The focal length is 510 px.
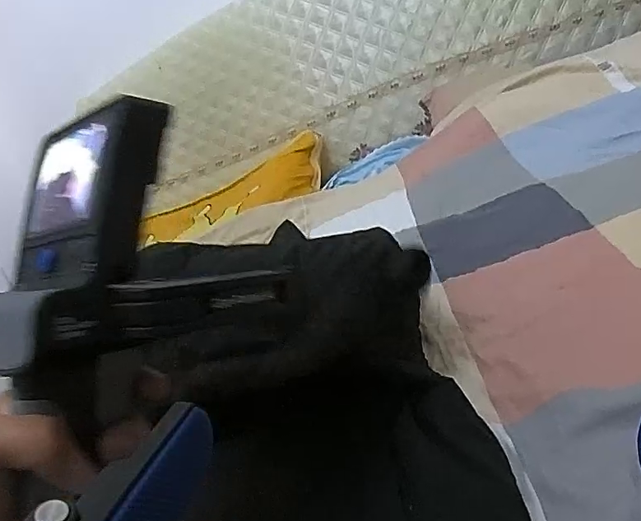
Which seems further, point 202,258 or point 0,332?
point 202,258

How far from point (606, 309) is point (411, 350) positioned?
0.564 ft

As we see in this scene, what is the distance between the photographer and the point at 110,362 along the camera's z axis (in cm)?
20.9

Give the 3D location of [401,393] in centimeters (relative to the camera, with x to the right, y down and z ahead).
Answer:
(5.2, 8.9, 33.1)

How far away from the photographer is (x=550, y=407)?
1.018ft

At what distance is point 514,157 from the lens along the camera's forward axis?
0.714 m

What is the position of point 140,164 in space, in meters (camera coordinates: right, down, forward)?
(-0.078, -0.040, 0.203)

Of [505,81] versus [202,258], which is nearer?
[202,258]

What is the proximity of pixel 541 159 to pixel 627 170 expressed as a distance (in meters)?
0.148

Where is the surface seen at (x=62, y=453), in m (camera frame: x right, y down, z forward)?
(-0.108, 0.076, 0.176)

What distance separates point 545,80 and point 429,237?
39.4cm

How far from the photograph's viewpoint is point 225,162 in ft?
4.260

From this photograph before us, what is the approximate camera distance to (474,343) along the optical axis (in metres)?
0.424

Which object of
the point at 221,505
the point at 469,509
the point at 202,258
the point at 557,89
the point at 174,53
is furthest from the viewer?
the point at 174,53

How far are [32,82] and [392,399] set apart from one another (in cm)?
170.0

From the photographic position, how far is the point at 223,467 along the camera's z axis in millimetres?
344

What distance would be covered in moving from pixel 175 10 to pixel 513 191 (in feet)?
3.569

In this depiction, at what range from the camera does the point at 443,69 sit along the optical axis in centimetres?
106.3

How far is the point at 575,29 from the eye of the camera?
36.71 inches

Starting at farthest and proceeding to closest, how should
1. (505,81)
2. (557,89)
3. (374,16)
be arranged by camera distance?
(374,16) → (505,81) → (557,89)

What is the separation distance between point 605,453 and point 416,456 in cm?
11.6

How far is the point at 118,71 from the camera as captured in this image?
1370mm

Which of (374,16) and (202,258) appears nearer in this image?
(202,258)
